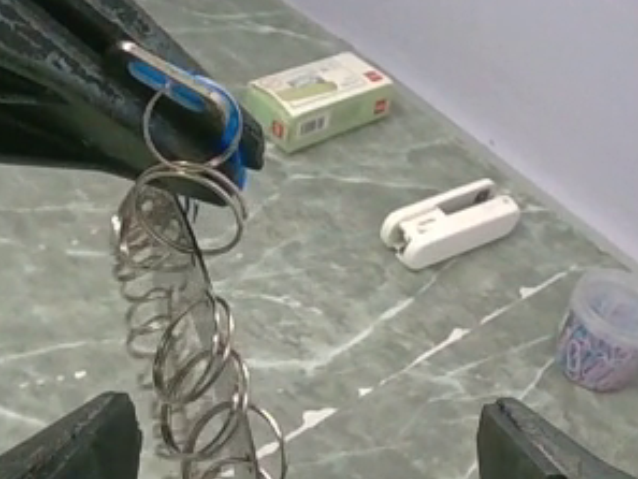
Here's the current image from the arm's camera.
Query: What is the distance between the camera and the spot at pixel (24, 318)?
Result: 50.4 centimeters
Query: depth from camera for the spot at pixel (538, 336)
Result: 55.8 centimeters
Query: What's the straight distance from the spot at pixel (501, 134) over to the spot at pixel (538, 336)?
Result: 22.5 centimeters
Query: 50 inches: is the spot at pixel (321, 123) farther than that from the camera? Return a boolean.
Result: false
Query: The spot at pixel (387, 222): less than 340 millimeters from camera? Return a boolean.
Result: false
